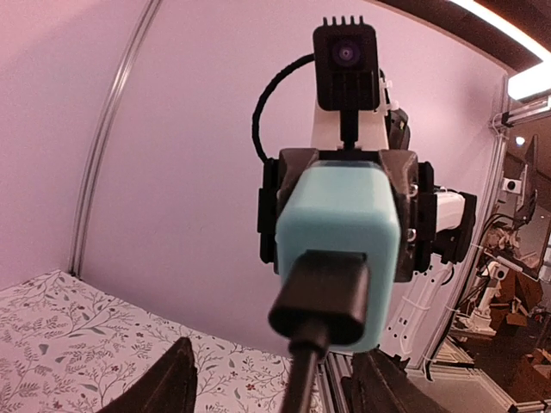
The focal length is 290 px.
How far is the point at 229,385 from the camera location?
0.47m

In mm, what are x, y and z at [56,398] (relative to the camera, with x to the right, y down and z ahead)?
(-308, 280, 273)

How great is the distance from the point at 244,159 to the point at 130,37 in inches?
18.74

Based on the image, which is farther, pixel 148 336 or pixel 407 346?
pixel 148 336

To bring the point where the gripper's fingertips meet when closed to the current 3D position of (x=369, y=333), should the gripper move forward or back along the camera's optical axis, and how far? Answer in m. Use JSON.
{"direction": "back", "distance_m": 0.034}

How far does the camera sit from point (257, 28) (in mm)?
665

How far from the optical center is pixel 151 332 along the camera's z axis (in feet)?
1.80

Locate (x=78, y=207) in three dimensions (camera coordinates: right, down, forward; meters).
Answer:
(-0.520, 0.015, 0.671)

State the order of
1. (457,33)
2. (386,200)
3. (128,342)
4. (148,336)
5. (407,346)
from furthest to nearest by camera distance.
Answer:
1. (457,33)
2. (148,336)
3. (128,342)
4. (407,346)
5. (386,200)

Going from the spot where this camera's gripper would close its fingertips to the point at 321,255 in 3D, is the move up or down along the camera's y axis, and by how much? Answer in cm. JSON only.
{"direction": "up", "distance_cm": 4.2}

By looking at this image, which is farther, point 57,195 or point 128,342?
point 57,195

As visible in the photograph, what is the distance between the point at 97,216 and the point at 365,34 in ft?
2.56

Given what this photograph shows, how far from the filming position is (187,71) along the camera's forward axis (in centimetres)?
67.7

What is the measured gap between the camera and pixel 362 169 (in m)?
0.08

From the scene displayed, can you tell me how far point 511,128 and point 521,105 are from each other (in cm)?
10.0

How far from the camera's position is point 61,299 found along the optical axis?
512 millimetres

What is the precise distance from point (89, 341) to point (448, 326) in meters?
0.86

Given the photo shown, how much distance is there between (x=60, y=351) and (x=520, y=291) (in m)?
4.83

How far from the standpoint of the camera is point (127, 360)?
0.43 m

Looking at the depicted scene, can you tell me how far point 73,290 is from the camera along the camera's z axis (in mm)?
574

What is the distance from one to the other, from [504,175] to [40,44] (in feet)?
3.73

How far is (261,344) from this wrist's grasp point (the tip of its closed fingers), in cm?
67.7

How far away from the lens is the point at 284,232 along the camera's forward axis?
0.06m

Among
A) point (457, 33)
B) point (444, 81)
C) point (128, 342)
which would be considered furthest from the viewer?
point (457, 33)

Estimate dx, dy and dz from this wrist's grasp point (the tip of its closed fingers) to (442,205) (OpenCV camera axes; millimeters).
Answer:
(240, -48, 276)

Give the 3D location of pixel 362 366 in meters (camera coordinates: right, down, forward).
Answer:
(0.026, 0.049, 0.075)
